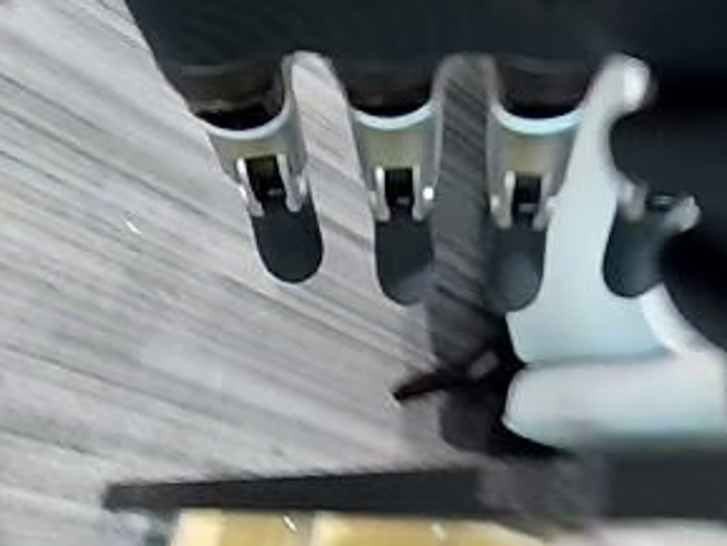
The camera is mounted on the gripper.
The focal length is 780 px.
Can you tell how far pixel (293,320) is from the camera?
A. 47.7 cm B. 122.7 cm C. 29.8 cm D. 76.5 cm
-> D.
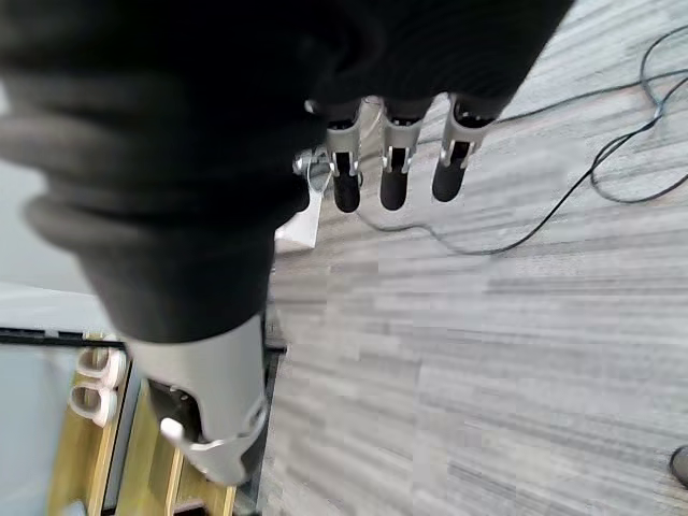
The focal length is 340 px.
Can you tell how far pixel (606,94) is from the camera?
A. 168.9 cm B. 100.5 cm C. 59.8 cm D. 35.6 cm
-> C.
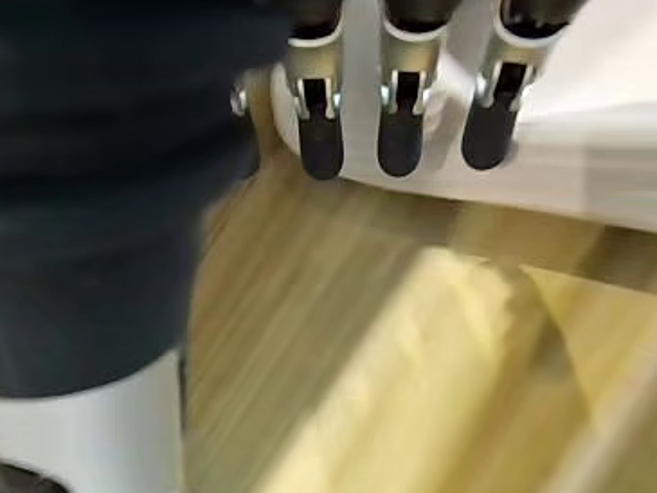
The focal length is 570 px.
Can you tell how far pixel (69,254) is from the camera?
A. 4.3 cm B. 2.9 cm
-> A.
